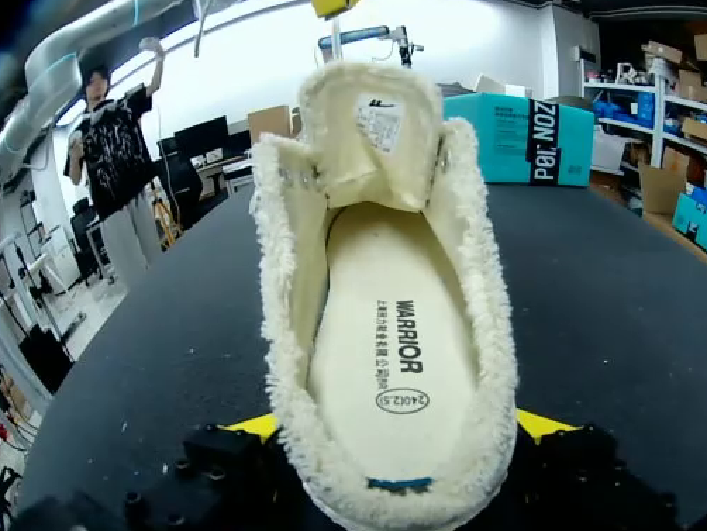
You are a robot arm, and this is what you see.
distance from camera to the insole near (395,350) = 10.2 cm
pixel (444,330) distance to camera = 10.6 cm
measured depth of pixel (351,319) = 11.6 cm
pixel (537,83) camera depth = 257.8 cm
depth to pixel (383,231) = 15.3 cm
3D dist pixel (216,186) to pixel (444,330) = 299.6 cm
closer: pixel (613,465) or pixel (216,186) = Pixel (613,465)
